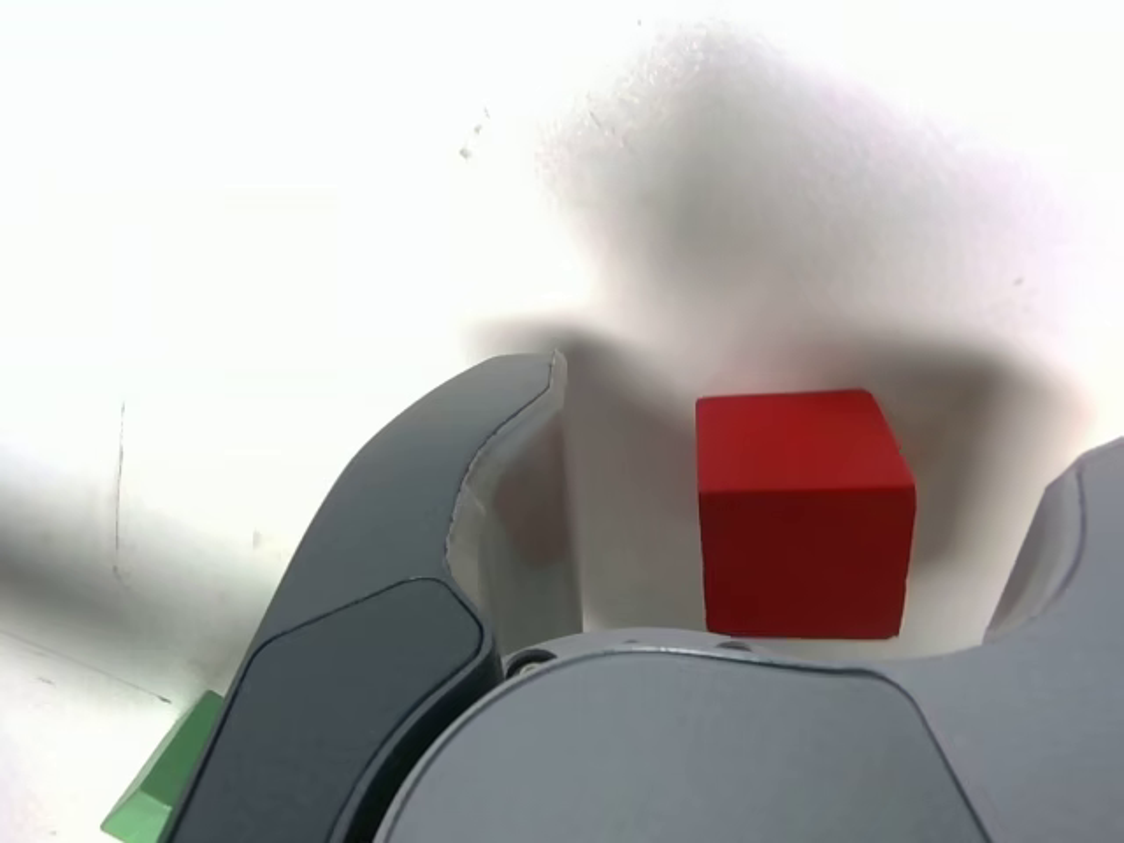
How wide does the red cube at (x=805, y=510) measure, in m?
0.040 m

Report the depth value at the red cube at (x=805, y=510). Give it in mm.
130 mm

